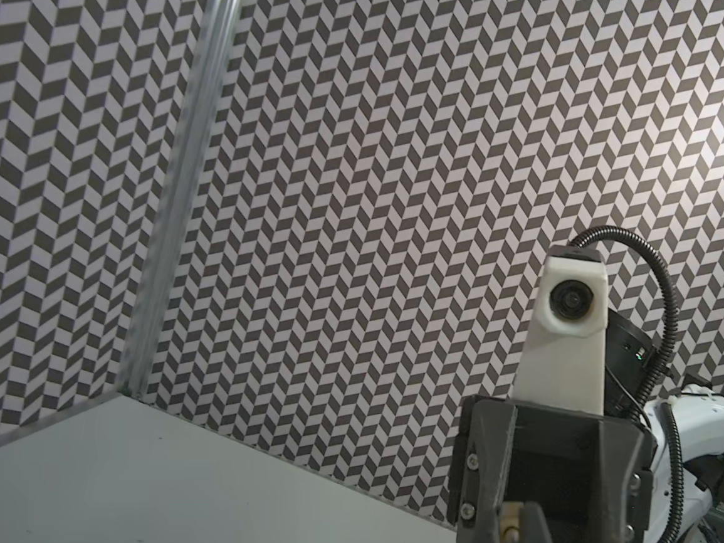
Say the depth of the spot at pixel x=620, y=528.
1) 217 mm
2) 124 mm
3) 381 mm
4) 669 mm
2
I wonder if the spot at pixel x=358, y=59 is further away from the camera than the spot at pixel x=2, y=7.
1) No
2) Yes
2
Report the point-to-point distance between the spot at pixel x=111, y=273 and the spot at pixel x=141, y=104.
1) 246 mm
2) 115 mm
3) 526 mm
1
